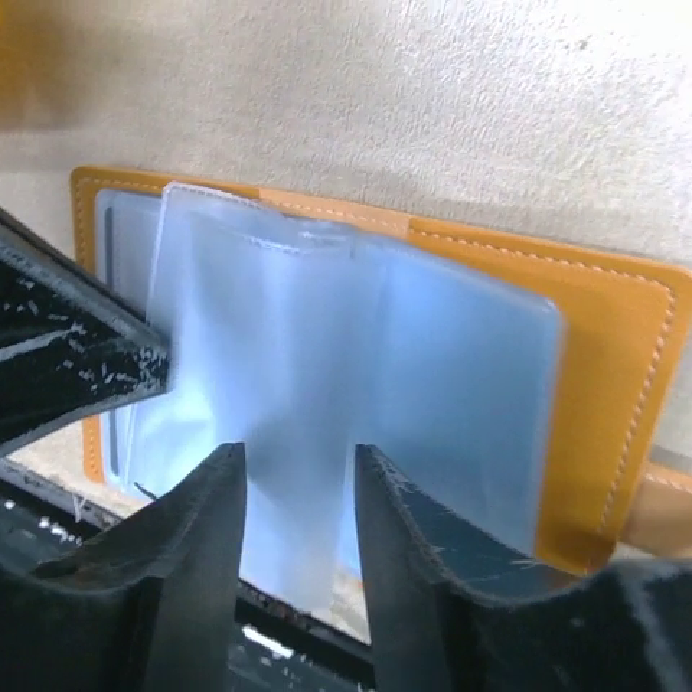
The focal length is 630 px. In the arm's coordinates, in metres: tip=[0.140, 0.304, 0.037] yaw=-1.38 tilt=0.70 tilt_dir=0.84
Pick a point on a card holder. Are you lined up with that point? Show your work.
Card holder: pixel (614, 498)
Going straight down, the gripper lands at: (321, 445)
Offset right in the picture ≈ 0.068 m
Offset up in the picture ≈ -0.004 m
Picture right, in the arm's axes = (cos(yaw), sin(yaw)) = (cos(-1.38), sin(-1.38)) = (0.190, -0.982)
Picture up, in the arm's axes = (-sin(yaw), cos(yaw)) = (0.982, 0.190)
Move = offset right · picture right + offset up · picture up = 0.068 · (0.190, -0.982) + (-0.004) · (0.982, 0.190) = (0.009, -0.068) m
Goal = tip + move = (0.140, 0.304) + (0.009, -0.068) = (0.149, 0.236) m
Length of the move = √(0.009² + (-0.068)²) = 0.069 m
Lined up (within 0.02 m)? 0.069 ≥ 0.02, so no
